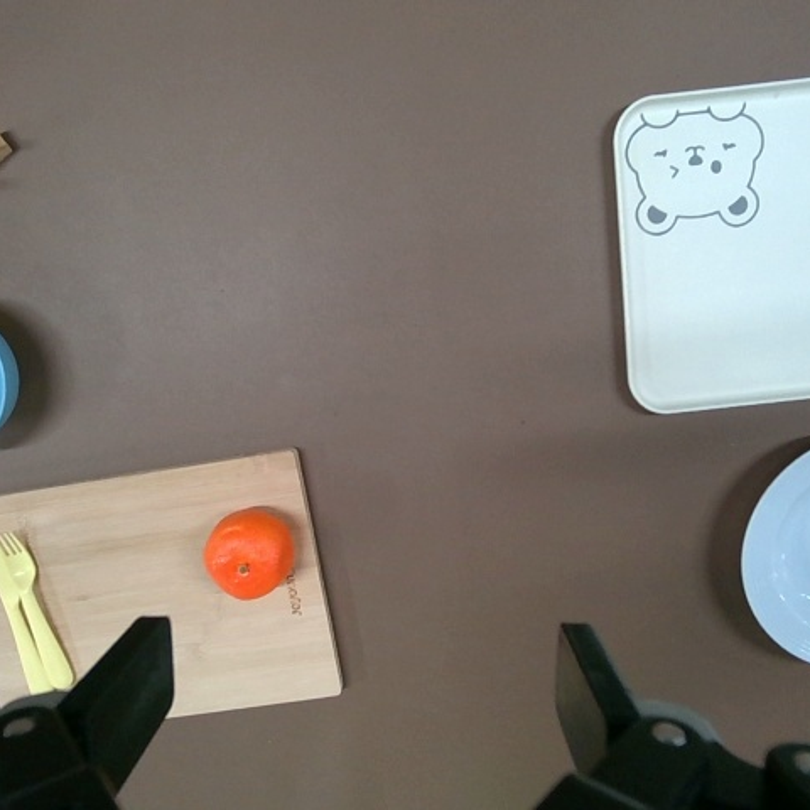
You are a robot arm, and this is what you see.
What is the distance between the camera and the orange @ (250, 552)?
=> The camera is 53.3 cm from the orange @ (250, 552).
What's the lateral misalignment of the orange @ (250, 552) relative to the jaws?
=> It comes to 11.8 cm to the left.
